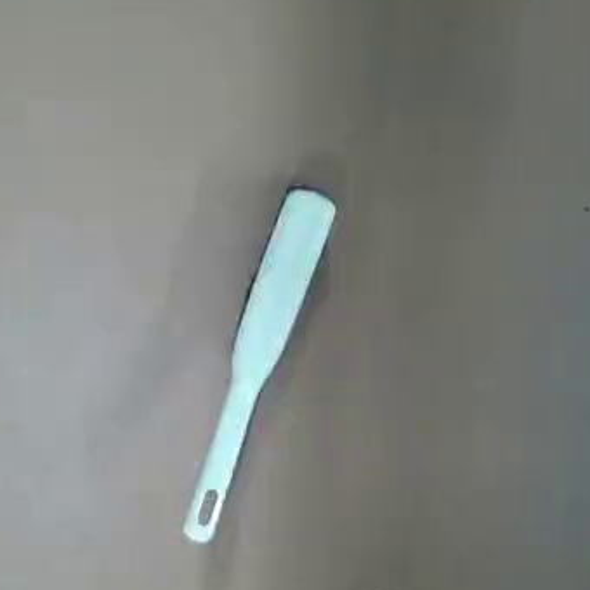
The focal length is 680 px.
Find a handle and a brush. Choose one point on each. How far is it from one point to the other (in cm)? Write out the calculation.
Handle: pixel (203, 516), depth ≈ 51.4 cm
Brush: pixel (304, 221), depth ≈ 49.5 cm
Gap in the image plane ≈ 23.2 cm
Depth gap = 51.4 - 49.5 = 1.9 cm
Total distance = sqrt(gap in the image plane^2 + depth gap^2) = sqrt(23.2^2 + 1.9^2) = 23.3 cm
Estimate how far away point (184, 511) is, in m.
0.600
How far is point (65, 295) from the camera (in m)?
0.557
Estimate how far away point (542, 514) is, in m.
0.598
